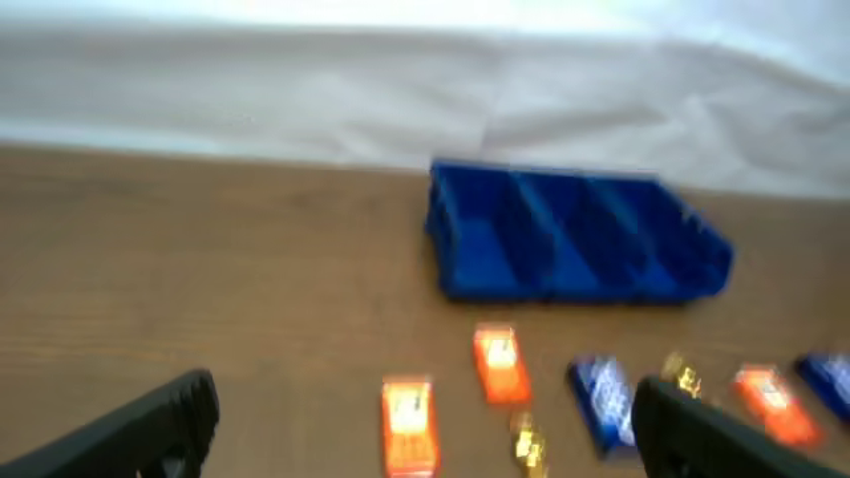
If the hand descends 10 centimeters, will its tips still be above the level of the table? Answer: yes
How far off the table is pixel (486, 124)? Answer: Measured up from the table, pixel (486, 124) is at 8.3 centimeters.
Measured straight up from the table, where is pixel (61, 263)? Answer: Measured up from the table, pixel (61, 263) is at 0.0 centimeters.
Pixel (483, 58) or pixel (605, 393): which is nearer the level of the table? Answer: Of pixel (483, 58) and pixel (605, 393), pixel (605, 393) is lower.
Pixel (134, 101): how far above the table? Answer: Pixel (134, 101) is 6.8 centimeters above the table.
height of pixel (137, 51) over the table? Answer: Measured up from the table, pixel (137, 51) is at 13.1 centimeters.
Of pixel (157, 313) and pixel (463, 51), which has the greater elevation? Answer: The one that's higher is pixel (463, 51).
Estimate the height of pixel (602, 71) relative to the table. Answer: Measured up from the table, pixel (602, 71) is at 17.3 centimeters.
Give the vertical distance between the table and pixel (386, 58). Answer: Relative to the table, the height of pixel (386, 58) is 15.7 centimeters.
